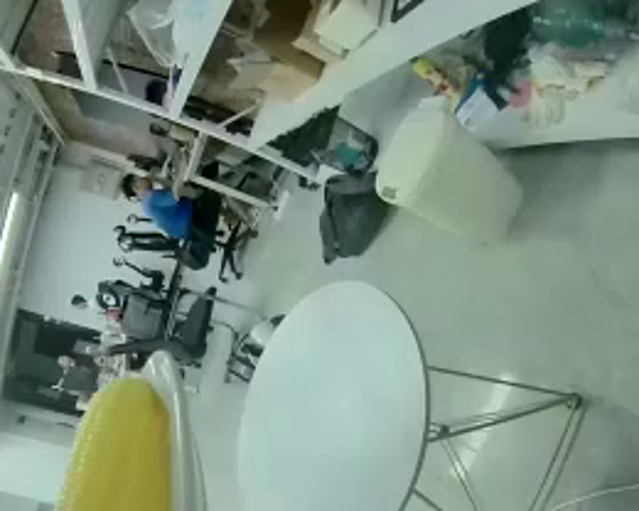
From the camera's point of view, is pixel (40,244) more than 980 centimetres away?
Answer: No
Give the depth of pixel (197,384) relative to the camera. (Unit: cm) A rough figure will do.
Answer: Its depth is about 302 centimetres.
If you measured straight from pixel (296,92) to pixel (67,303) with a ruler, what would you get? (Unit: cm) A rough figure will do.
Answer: Roughly 444 centimetres.
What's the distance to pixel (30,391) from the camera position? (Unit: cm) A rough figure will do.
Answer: Roughly 370 centimetres.
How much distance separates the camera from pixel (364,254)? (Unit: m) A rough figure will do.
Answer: 1.72 metres from the camera.
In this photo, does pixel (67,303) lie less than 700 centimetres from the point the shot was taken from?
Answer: Yes
